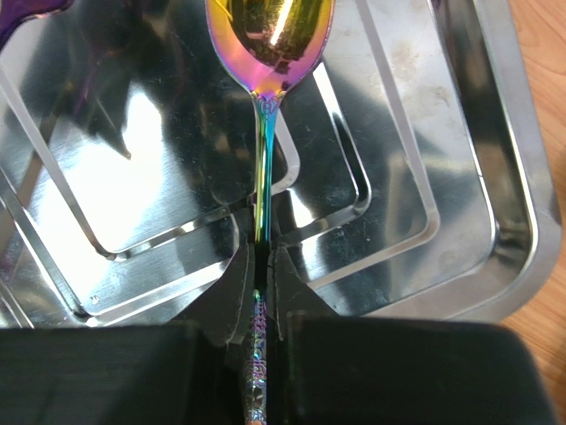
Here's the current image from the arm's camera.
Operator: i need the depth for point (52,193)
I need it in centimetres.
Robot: 14.1 cm
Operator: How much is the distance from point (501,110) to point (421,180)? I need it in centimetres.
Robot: 3.9 cm
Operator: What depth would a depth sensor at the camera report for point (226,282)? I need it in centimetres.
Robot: 10.6 cm
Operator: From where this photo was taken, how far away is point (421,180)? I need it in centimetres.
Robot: 15.6 cm
